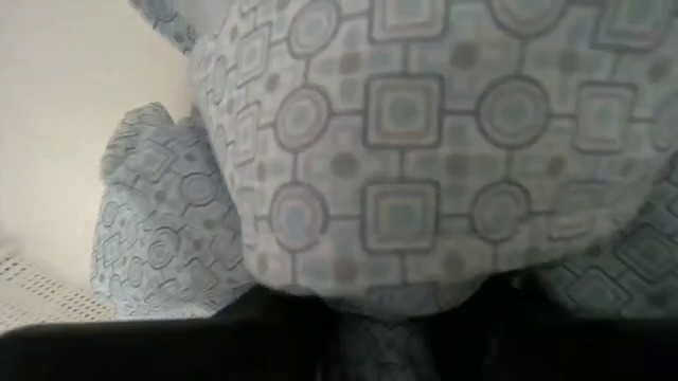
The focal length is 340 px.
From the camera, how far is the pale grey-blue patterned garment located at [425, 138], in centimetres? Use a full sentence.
Relative to the camera, the pale grey-blue patterned garment located at [425, 138] sits at a depth of 6.0 centimetres.
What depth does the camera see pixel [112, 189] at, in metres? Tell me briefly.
Pixel [112, 189] sits 0.111 metres from the camera.
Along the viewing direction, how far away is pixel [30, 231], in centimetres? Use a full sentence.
From where the picture was taken, pixel [30, 231] is about 19.8 centimetres away.
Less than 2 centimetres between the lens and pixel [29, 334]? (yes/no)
No
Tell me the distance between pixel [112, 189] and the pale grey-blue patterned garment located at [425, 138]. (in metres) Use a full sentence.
The straight-line distance between pixel [112, 189] and the pale grey-blue patterned garment located at [425, 138] is 0.103 metres.
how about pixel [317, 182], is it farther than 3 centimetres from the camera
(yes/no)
Yes
